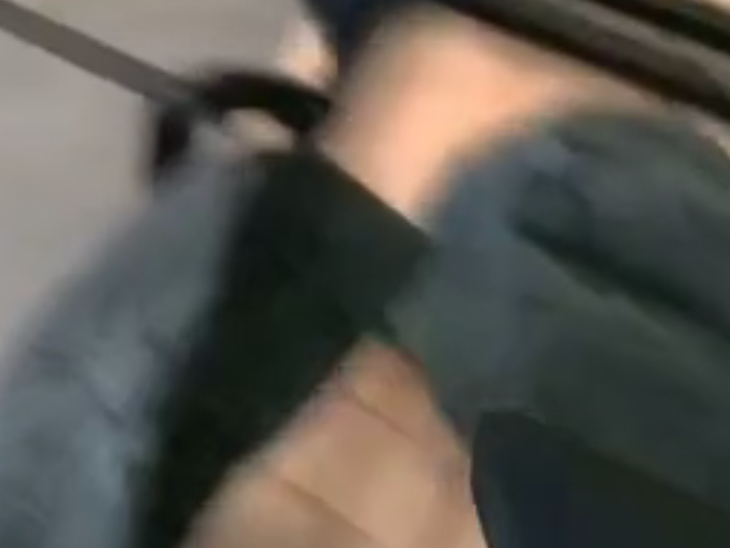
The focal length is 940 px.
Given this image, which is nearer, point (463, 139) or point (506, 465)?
point (506, 465)

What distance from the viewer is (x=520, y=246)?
16.00 inches

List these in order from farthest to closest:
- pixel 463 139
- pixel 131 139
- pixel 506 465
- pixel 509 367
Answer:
1. pixel 131 139
2. pixel 463 139
3. pixel 509 367
4. pixel 506 465

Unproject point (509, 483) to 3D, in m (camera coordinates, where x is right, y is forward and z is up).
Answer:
(0.014, 0.101, -0.022)

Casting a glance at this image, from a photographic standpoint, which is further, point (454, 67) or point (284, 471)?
point (454, 67)

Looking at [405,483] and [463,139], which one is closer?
[405,483]

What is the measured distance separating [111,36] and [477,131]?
1.291 m

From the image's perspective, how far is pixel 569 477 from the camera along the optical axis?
91 millimetres

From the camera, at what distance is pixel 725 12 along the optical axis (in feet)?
2.061

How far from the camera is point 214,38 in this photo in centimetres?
173.4

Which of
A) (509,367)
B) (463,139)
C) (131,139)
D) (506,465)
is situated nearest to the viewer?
(506,465)

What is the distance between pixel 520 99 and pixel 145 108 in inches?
45.34

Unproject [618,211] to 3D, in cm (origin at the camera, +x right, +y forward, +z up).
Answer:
(10.0, 41.3, 2.5)

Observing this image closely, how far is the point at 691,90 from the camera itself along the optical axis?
597 mm

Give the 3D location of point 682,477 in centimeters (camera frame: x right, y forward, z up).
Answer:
(13.2, 43.6, -8.8)

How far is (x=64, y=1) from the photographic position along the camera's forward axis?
66.83 inches

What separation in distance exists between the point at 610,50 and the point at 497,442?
52.8 centimetres

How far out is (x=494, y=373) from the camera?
0.404 metres

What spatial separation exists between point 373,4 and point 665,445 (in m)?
0.244

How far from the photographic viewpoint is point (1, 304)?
1.342 m

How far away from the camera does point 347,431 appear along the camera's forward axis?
43.6cm

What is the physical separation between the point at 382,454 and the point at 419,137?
0.192m

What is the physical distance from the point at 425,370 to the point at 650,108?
0.837 ft
